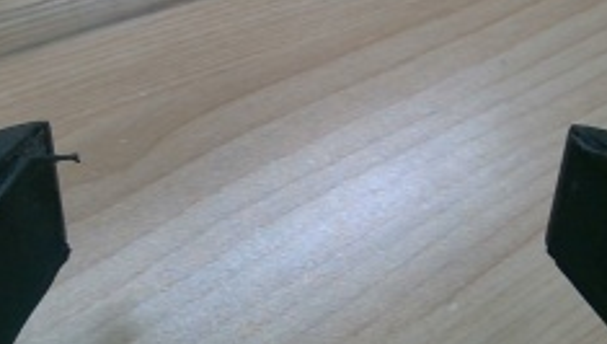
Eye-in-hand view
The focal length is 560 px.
Work out how far the spot at pixel <117, 319> is from the camera's viewpoint.
(A) 124 mm
(B) 74 mm
(A) 124 mm
Range to the spot at pixel <140, 342>?
(A) 1074 mm
(B) 521 mm
(C) 122 mm
(D) 252 mm
(C) 122 mm
Distance of the spot at pixel <530, 257> from the lens?
(A) 79 mm
(B) 147 mm
(B) 147 mm
How far from the camera would you say the spot at pixel <344, 223> is?
(A) 97 mm
(B) 144 mm
(B) 144 mm
What's the depth of the spot at pixel <50, 117> in this frame?
(A) 75 mm
(B) 147 mm
(B) 147 mm
Guess how far the spot at pixel <238, 301> is from the lens.
(A) 52 mm
(B) 33 mm
(C) 82 mm
(D) 130 mm
(D) 130 mm
How far is the spot at pixel <102, 213> from where the picture was taken?
(A) 136 mm
(B) 80 mm
(A) 136 mm
Give me the direct distance from the spot at pixel <344, 223> to the spot at pixel <140, 342>.
(A) 108 mm
(B) 57 mm
(B) 57 mm
